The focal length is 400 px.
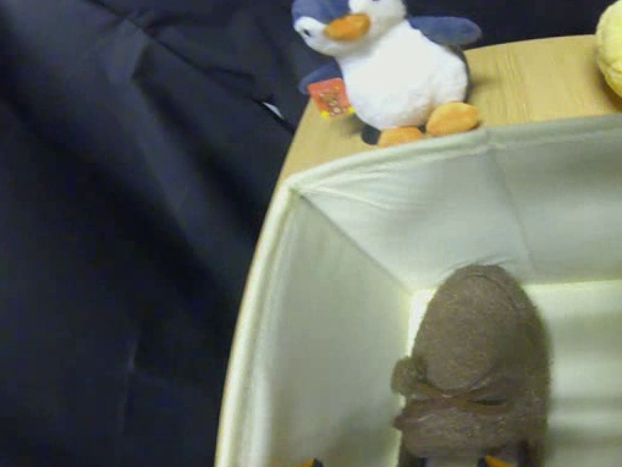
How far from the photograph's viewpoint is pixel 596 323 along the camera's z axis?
0.665 ft

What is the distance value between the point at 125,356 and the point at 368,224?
61.9cm

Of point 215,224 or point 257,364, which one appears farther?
point 215,224

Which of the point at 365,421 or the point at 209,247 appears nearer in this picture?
the point at 365,421

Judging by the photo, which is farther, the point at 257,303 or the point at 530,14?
the point at 530,14

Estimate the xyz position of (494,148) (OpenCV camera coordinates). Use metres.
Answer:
(0.067, -0.040, 0.139)

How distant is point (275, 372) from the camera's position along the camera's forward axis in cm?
15.5

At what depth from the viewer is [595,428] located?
0.17 meters

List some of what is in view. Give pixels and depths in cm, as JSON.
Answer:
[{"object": "plush penguin", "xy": [389, 58], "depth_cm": 33.3}]

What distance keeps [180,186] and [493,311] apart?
2.292 ft

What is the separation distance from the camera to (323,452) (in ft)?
0.54

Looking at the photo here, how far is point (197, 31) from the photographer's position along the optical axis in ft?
2.21

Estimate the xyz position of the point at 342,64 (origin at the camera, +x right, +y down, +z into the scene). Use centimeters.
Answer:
(2.1, -19.0, 36.0)

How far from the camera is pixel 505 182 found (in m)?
0.15

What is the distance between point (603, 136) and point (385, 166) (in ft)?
0.29

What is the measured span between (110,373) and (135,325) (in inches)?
4.34

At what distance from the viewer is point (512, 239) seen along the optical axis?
7.55 inches

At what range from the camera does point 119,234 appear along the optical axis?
2.298ft
